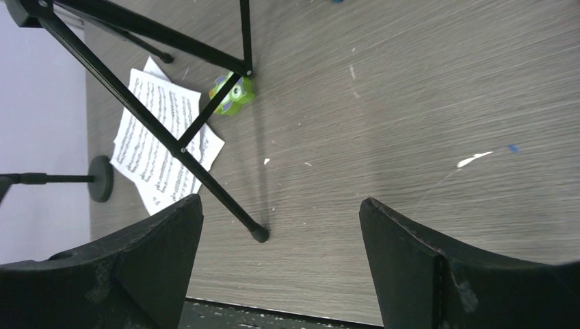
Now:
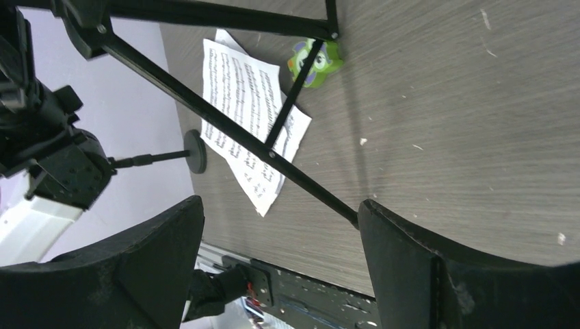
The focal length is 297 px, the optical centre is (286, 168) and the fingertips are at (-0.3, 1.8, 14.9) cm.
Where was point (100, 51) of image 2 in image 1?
[35, 22]
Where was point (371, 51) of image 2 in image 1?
[277, 89]
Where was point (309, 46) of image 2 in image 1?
[228, 78]
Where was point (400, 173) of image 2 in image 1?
[294, 187]
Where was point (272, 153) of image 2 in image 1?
[185, 150]
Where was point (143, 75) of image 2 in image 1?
[84, 62]
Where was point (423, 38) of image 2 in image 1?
[314, 81]
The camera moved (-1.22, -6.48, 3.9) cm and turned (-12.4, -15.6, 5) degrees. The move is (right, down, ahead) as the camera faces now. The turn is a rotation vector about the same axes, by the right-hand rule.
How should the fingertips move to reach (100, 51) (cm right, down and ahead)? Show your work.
In image 1: (35, 22)
Lens distortion: small
Without the rotation = (35, 22) rotated by (12.4, 15.6, -5) degrees = (117, -13)
Disparity in y = -13 - 51 = -64 px
Pixels from centre = -13 - 168 = -181 px
Depth = (focal length · move down - pixels from centre · move ahead) / disparity = (297 · (-6.48) - (-181) · 3.9) / (-64) = (-1924.56 - (-705.9)) / (-64) = -1218.66 / (-64) = 19.0 cm
Right of the camera ≈ -12.1 cm
Down from the camera ≈ -7.5 cm
Offset = (right, down, depth) - fingertips = (-12.1, -7.5, 19.0) - (-0.3, 1.8, 14.9) = (-11.8, -9.3, 4.1) cm
Would closing now pinch that exact spot? no
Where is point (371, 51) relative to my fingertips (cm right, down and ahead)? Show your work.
In image 1: (277, 89)
Lens distortion: small
Without the rotation = (277, 89) rotated by (12.4, 15.6, -5) degrees = (352, 9)
Disparity in y = 9 - 51 = -42 px
Pixels from centre = 9 - 168 = -159 px
Depth = (focal length · move down - pixels from centre · move ahead) / disparity = (297 · (-6.48) - (-159) · 3.9) / (-42) = (-1924.56 - (-620.1)) / (-42) = -1304.46 / (-42) = 31.1 cm
Right of the camera = (x - centre x) · depth / focal length = (371 - 286) · 31.1 / 297 = 8.9 cm
Down from the camera = (y - centre y) · depth / focal length = (51 - 168) · 31.1 / 297 = -12.3 cm
Offset = (right, down, depth) - fingertips = (8.9, -12.3, 31.1) - (-0.3, 1.8, 14.9) = (9.2, -14.1, 16.2) cm
Would closing now pinch that exact spot? no
